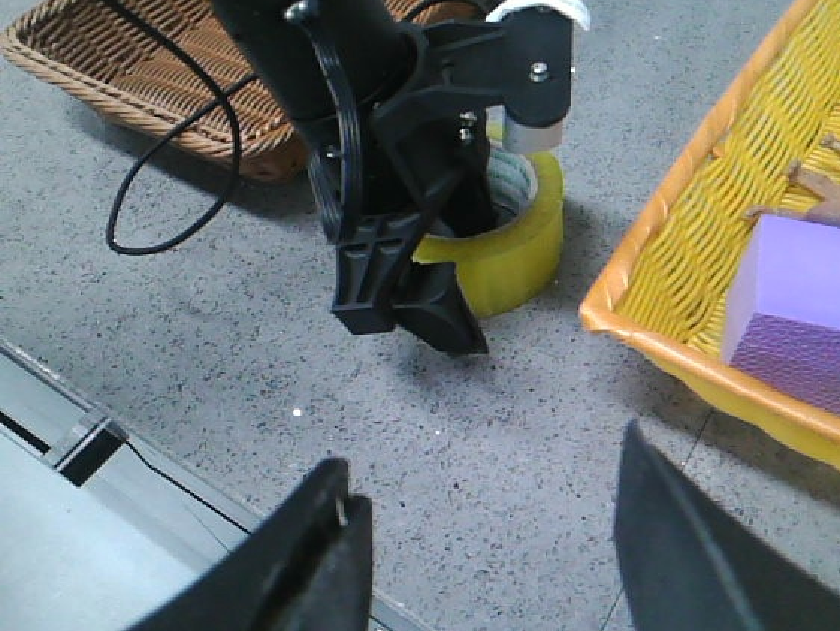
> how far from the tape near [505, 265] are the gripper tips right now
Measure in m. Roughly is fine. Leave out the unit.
0.26
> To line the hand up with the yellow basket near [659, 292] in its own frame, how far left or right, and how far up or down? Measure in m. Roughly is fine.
right: 0.08 / down: 0.04
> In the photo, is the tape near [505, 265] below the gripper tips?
no
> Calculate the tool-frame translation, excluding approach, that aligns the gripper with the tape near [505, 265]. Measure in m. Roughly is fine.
right: 0.01 / down: 0.04
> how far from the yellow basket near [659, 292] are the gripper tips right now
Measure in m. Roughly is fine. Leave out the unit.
0.24
